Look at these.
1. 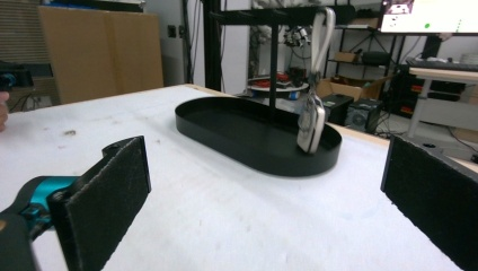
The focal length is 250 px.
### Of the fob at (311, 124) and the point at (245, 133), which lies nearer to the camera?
fob at (311, 124)

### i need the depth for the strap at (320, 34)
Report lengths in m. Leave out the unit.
0.30

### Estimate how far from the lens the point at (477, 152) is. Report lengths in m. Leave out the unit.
1.83

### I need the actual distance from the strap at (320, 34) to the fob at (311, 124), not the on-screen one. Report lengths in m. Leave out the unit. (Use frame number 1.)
0.11

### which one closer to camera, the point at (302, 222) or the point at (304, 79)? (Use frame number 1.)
point at (302, 222)

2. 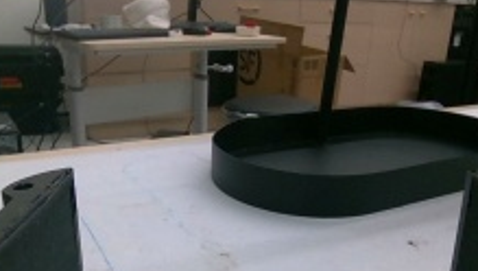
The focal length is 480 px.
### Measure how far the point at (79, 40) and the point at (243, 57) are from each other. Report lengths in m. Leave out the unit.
1.14

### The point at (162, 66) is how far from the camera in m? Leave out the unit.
2.27

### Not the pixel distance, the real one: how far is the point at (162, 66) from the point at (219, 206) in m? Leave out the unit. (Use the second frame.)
1.98

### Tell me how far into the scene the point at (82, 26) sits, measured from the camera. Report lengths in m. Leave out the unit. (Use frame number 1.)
1.53

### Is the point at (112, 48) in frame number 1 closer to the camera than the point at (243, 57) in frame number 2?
Yes

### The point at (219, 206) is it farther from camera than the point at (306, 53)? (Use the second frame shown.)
No

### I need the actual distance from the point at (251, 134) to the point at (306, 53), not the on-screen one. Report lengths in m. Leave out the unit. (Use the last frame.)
1.96

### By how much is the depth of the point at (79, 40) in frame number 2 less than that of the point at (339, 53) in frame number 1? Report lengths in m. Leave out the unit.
1.45

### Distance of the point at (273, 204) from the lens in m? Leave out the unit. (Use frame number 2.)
0.35

